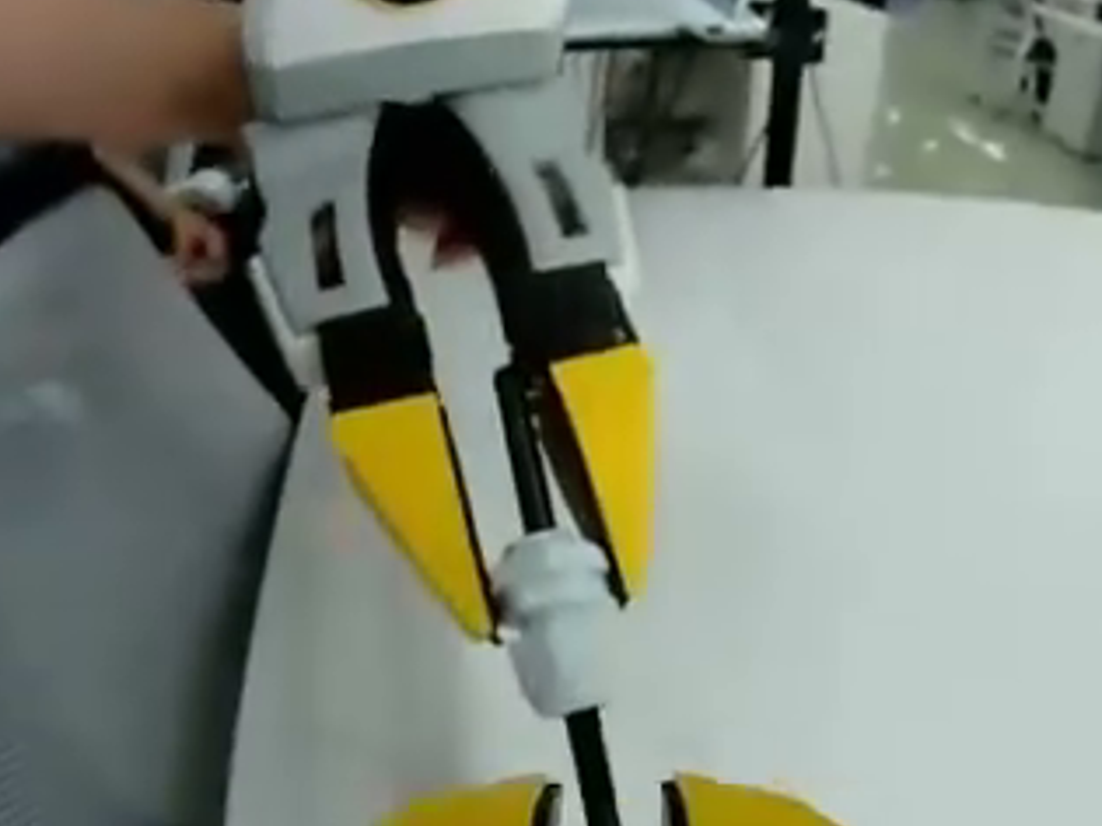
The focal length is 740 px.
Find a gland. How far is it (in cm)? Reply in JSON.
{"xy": [551, 603], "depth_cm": 12.2}
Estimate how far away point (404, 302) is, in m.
0.15
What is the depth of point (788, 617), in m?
0.28
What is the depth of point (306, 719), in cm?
24.5
